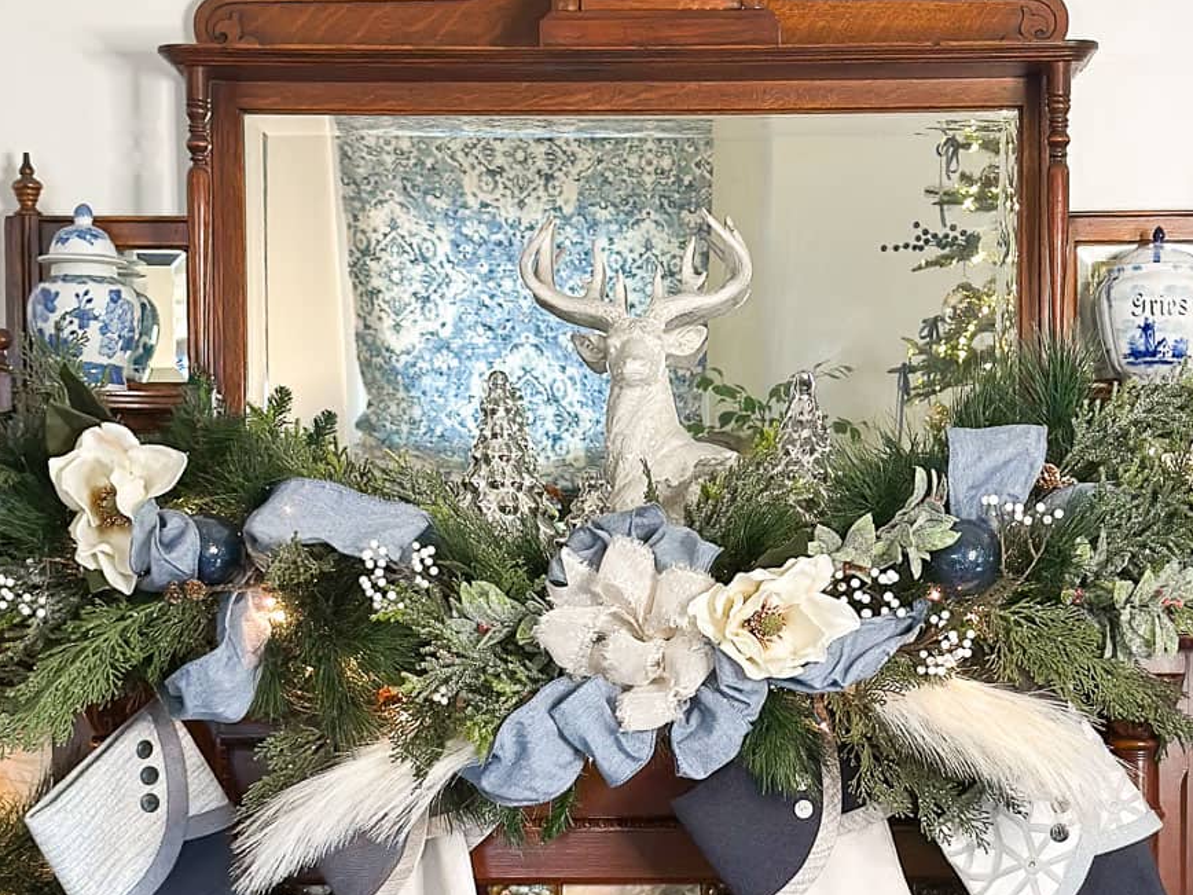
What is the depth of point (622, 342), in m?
2.457
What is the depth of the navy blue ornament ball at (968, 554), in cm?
223.7
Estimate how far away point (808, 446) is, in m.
2.322
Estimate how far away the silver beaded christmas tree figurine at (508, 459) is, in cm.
233.4
